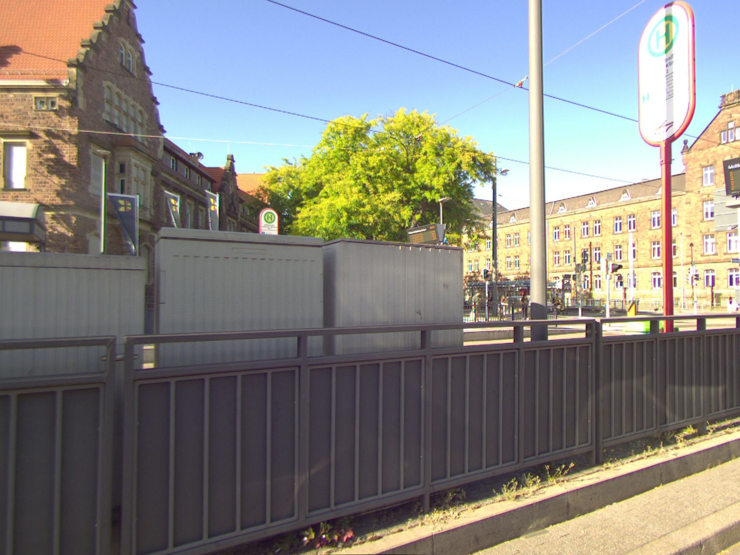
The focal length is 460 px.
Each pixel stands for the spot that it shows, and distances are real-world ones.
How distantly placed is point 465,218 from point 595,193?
4614cm

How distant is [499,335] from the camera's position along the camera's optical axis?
49.7 feet

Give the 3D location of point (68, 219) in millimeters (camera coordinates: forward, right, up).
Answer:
(25263, -16494, 3024)

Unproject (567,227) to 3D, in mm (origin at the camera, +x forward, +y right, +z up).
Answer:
(69094, 30166, 7386)

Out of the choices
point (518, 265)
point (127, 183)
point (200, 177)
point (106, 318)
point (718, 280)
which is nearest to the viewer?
point (106, 318)

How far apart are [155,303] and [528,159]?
2451 mm

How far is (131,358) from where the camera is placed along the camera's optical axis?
974 centimetres

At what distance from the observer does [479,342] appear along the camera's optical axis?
13108 millimetres

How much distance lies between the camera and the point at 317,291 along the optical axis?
229cm

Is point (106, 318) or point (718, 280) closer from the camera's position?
point (106, 318)

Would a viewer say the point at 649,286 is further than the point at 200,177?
Yes

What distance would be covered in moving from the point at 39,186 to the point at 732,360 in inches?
1214

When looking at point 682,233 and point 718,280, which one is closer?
point 718,280

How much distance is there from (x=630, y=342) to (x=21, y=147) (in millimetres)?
31862

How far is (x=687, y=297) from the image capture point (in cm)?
5316

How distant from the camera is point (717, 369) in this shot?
396cm

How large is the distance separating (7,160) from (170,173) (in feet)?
43.2

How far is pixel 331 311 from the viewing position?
7.89 ft

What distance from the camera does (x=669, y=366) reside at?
3.54 metres

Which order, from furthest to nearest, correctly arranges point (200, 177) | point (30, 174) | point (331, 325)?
point (200, 177)
point (30, 174)
point (331, 325)

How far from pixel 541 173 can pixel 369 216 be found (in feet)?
73.2

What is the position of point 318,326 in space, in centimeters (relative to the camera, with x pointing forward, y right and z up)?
(242, -27, -25)

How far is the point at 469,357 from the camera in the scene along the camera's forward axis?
33.3ft
